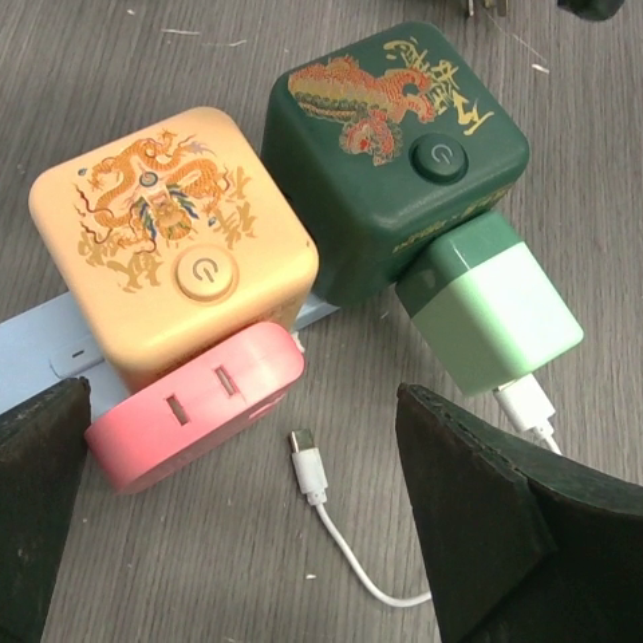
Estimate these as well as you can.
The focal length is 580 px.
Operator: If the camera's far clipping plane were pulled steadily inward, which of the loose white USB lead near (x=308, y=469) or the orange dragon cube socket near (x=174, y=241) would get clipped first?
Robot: The loose white USB lead
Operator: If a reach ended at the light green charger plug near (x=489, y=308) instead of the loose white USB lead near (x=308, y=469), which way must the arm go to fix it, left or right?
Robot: Left
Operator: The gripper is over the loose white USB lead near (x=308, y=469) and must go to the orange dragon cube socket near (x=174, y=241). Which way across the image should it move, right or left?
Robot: Left
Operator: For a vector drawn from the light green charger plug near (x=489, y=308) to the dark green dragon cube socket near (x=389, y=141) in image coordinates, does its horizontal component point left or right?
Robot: Left
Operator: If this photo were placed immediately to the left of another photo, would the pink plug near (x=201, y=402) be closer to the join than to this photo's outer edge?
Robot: No
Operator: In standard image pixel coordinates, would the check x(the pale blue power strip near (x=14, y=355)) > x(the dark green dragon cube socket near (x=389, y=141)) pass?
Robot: No
